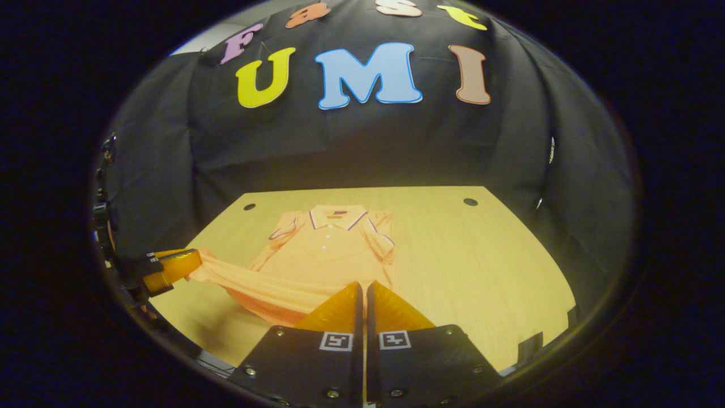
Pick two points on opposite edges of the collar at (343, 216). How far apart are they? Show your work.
Physical size ~ 15.2 cm
Opposite edges: (310, 216), (362, 217)
Apparent size = sqrt((362 - 310)**2 + (217 - 216)**2) = 52 px
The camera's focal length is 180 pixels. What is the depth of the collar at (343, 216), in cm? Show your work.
Distance from the camera = focal length * physical size / apparent size = 180 * 15.2 / 52 = 52.6 cm
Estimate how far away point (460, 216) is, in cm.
47.6
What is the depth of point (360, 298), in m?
0.115
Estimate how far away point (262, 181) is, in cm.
68.3
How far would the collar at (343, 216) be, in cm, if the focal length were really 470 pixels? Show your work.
Distance from the camera = focal length * physical size / apparent size = 470 * 15.2 / 52 = 137.4 cm
